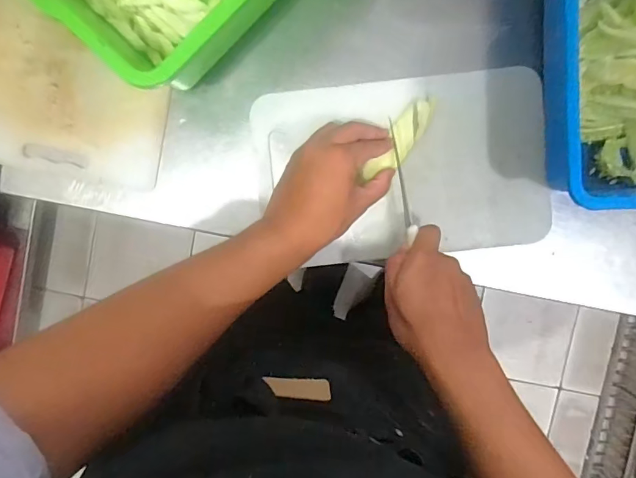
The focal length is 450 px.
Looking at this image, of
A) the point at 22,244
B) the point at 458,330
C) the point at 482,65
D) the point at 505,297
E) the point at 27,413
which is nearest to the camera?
the point at 27,413

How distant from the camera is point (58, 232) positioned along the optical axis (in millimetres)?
1361

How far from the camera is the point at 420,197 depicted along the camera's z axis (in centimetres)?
50.9

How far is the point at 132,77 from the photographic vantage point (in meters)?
0.37

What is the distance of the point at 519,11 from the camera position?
0.49 m

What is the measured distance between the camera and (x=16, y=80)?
1.628 feet

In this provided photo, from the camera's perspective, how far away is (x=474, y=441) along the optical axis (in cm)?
34.6

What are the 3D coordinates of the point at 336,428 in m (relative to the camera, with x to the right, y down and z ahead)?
(0.014, 0.146, 0.348)

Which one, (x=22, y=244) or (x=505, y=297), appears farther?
(x=505, y=297)

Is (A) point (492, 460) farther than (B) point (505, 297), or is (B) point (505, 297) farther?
(B) point (505, 297)

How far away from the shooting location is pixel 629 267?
51.6 centimetres

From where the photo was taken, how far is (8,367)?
267 mm

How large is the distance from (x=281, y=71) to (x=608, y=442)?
65.56 inches

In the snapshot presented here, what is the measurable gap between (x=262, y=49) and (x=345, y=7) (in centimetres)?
10.4

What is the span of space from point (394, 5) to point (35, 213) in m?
1.17

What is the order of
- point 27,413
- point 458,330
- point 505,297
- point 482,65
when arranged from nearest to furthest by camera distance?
point 27,413 < point 458,330 < point 482,65 < point 505,297

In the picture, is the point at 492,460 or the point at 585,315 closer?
the point at 492,460

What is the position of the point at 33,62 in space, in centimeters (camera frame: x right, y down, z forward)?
(-31.1, -19.2, 49.3)

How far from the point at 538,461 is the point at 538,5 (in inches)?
17.56

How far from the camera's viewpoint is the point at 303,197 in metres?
0.42

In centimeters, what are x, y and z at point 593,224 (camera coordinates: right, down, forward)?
(31.0, -1.7, 50.8)

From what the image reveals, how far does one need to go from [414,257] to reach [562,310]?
1.13 m

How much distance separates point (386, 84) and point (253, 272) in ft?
0.89
